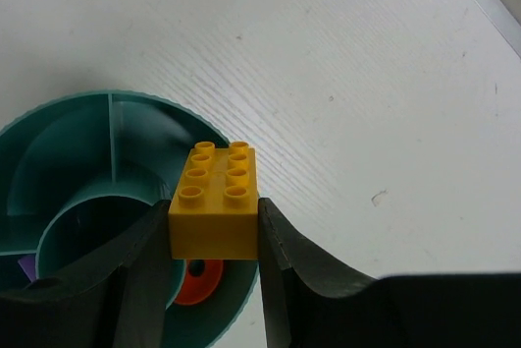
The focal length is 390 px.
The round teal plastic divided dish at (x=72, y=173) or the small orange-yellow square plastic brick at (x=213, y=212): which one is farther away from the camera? the round teal plastic divided dish
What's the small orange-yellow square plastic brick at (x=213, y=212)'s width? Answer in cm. approx. 3.0 centimeters
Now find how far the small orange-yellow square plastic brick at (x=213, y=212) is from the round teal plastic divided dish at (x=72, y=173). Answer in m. approx. 0.155 meters
